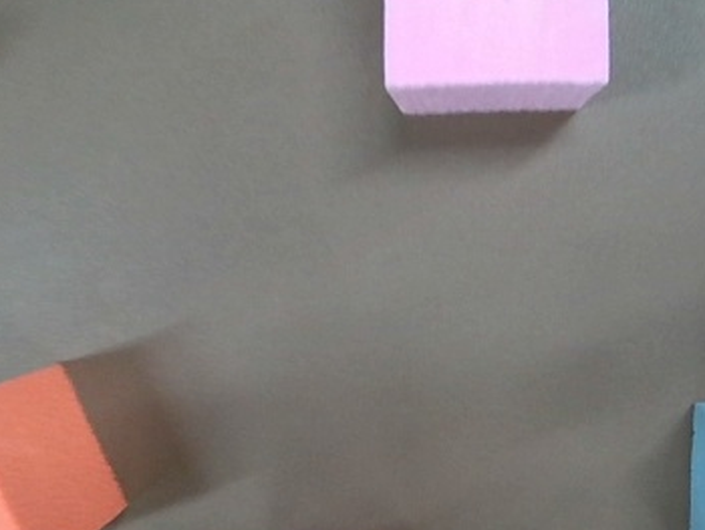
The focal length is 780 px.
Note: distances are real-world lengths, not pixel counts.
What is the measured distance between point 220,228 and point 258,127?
0.123ft

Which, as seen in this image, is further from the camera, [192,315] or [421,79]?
[192,315]

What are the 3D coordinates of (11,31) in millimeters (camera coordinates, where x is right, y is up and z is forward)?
(-115, 79, 286)

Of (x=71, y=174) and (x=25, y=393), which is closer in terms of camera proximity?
(x=25, y=393)

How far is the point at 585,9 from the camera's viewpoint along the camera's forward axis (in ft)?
0.664

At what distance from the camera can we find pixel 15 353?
29.7cm

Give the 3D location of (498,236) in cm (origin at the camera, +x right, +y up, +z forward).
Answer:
(5.1, 1.0, 26.8)

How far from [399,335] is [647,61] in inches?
4.93

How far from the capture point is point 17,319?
0.295 metres

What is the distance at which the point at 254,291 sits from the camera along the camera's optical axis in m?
0.282

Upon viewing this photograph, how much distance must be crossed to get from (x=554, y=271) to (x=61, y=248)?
17.5 centimetres

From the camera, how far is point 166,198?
284 millimetres

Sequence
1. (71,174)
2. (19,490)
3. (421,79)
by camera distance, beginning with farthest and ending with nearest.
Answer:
1. (71,174)
2. (19,490)
3. (421,79)

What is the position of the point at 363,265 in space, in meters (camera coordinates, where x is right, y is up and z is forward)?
(0.004, 0.000, 0.276)

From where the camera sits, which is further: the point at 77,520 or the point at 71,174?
the point at 71,174

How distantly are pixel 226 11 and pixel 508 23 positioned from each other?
109 millimetres

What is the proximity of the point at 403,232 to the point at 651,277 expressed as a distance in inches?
3.44

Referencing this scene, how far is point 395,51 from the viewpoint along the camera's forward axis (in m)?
0.211

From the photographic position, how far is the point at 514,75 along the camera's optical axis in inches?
8.14

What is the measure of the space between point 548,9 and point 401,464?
0.532 feet

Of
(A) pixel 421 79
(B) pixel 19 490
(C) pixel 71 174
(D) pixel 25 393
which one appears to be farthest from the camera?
(C) pixel 71 174

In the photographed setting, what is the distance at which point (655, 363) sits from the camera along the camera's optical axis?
263 millimetres

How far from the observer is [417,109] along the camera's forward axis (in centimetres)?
25.5
